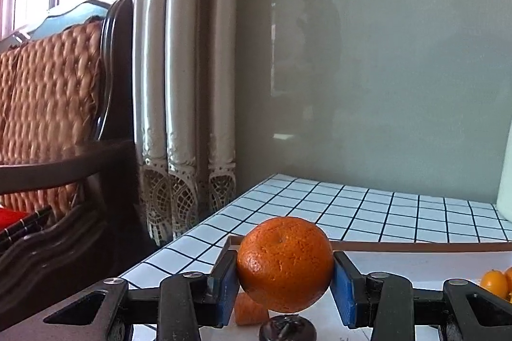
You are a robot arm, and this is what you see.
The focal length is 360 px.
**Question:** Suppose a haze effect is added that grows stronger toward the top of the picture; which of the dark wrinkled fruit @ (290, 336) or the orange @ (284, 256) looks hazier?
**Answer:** the orange

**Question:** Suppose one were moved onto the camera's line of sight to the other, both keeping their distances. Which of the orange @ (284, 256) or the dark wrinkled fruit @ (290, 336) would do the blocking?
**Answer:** the orange

